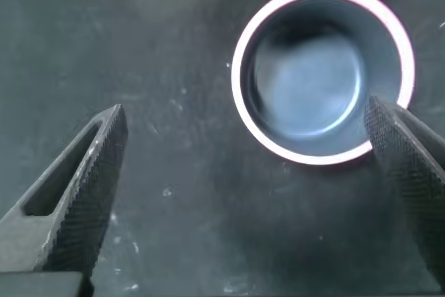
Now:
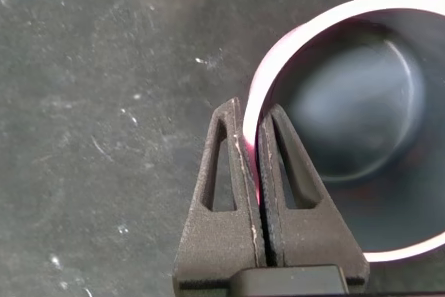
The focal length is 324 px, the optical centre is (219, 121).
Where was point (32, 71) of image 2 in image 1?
[111, 73]
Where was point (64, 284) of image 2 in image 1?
[118, 238]
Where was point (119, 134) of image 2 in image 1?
[169, 119]
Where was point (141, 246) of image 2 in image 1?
[180, 206]
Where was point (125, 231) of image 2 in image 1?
[168, 194]
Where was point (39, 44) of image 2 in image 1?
[118, 55]
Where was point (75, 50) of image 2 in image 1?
[142, 59]
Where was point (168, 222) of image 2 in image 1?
[201, 186]
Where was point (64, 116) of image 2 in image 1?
[131, 105]
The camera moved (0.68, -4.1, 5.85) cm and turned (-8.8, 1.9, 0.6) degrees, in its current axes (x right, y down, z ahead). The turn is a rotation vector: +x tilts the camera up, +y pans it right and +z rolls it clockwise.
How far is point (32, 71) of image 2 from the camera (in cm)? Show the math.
Match in image 1: (111, 73)
Lens distortion: small
Without the rotation = (111, 73) rotated by (8.8, -1.9, -0.6) degrees = (94, 21)
Disparity in x = 94 - 32 = 62 px
Pixels from centre = 94 - 219 = -125 px
Depth = (focal length * move right - pixels from centre * move ahead) / disparity = (324 * 0.68 - (-125) * 5.85) / 62 = (220.32 - (-731.25)) / 62 = 951.57 / 62 = 15.3 cm
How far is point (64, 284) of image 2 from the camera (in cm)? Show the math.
Match in image 1: (118, 238)
Lens distortion: small
Without the rotation = (118, 238) rotated by (8.8, -1.9, -0.6) degrees = (112, 186)
Disparity in y = 186 - 284 = -98 px
Pixels from centre = 186 - 121 = 65 px
Depth = (focal length * move down - pixels from centre * move ahead) / disparity = (324 * (-4.1) - 65 * 5.85) / (-98) = (-1328.4 - 380.25) / (-98) = -1708.65 / (-98) = 17.4 cm
